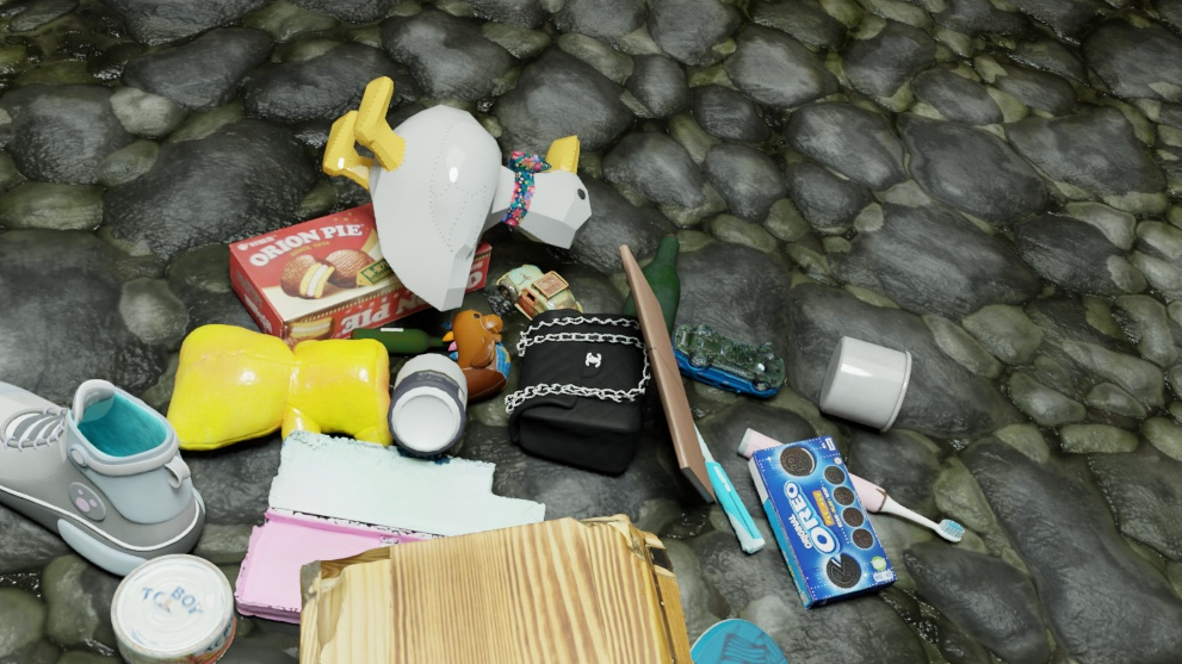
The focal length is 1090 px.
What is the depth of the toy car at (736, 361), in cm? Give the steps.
Endpoints: (674, 346), (785, 377)
Real size ≈ 11.7 cm
Size in pixels = √((785 - 674)² + (377 - 346)²) = 115 px
Distance = focal length × real size / size in pixels = 1090 × 11.7 / 115 = 110.9 cm
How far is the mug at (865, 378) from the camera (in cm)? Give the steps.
Endpoints: (878, 344), (854, 422)
Real size ≈ 8.3 cm
Size in pixels = √((878 - 854)² + (422 - 344)²) = 82 px
Distance = focal length × real size / size in pixels = 1090 × 8.3 / 82 = 110.3 cm
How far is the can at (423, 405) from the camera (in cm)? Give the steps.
Endpoints: (427, 353), (427, 458)
Real size ≈ 9.2 cm
Size in pixels = 458 - 353 = 105 px
Distance = focal length × real size / size in pixels = 1090 × 9.2 / 105 = 95.5 cm
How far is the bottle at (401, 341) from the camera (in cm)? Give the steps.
Endpoints: (351, 337), (451, 341)
Real size ≈ 9.7 cm
Size in pixels = √((451 - 351)² + (341 - 337)²) = 100 px
Distance = focal length × real size / size in pixels = 1090 × 9.7 / 100 = 105.7 cm
